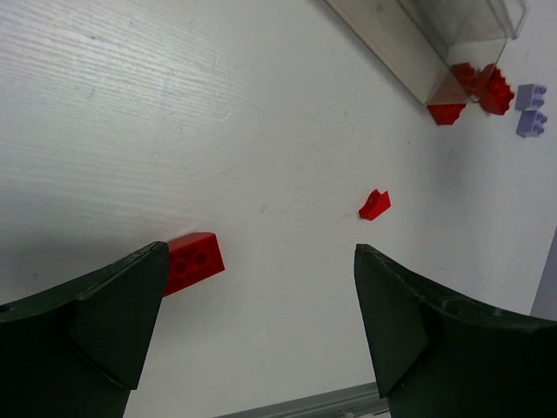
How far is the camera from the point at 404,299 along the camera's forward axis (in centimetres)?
9.2

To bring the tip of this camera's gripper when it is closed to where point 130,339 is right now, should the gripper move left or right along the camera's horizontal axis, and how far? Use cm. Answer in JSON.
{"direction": "left", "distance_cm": 4.1}

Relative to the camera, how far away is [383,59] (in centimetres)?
33.5

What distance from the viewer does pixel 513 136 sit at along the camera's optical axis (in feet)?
1.62

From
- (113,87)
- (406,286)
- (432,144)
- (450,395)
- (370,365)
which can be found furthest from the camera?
(370,365)

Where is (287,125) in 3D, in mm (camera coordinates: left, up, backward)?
(-14, 75, -296)

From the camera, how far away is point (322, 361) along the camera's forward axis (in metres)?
0.38

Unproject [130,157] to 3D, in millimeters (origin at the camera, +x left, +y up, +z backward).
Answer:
(99, 38, -237)

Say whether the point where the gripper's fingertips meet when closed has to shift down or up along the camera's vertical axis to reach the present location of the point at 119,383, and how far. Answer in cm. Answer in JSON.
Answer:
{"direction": "down", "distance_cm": 3.6}

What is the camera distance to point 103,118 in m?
0.22

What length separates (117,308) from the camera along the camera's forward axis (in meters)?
0.10

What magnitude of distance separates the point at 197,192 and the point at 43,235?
0.11 meters

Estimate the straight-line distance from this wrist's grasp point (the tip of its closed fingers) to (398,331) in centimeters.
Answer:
6.9

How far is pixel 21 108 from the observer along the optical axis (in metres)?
0.20

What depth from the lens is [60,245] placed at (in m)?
0.23

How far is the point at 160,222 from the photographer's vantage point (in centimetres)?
25.7

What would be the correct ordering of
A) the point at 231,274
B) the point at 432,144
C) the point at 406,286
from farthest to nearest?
the point at 432,144, the point at 231,274, the point at 406,286

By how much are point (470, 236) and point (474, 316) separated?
0.48m

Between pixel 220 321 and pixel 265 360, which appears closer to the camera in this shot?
pixel 220 321

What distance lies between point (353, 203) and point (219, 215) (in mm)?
148

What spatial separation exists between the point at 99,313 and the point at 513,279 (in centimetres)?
68.9

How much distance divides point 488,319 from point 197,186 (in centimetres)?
22.6

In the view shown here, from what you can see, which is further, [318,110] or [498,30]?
[498,30]

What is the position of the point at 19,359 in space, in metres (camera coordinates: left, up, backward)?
(0.047, -0.027, -0.063)

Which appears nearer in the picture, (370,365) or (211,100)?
(211,100)

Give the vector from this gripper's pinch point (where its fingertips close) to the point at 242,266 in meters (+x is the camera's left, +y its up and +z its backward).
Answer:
(0.021, -0.031, -0.152)

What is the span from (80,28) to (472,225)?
1.663ft
